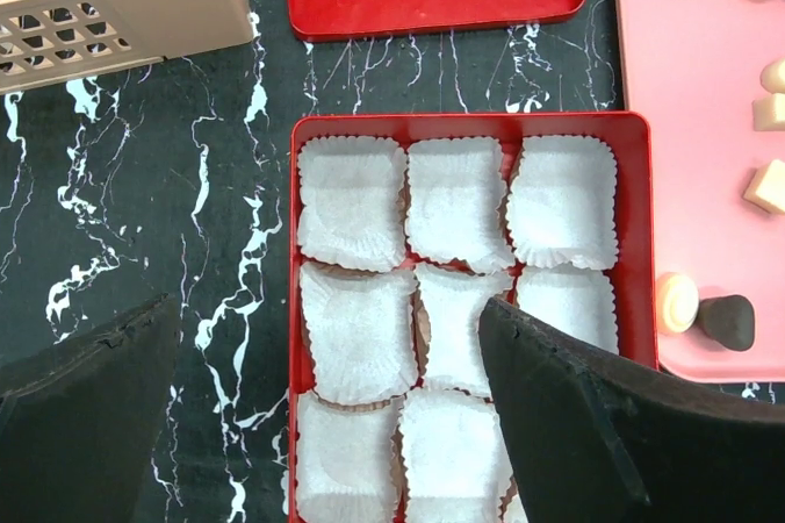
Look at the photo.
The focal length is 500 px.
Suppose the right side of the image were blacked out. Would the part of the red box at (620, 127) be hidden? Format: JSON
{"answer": "yes"}
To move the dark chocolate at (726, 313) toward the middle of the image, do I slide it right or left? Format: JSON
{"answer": "left"}
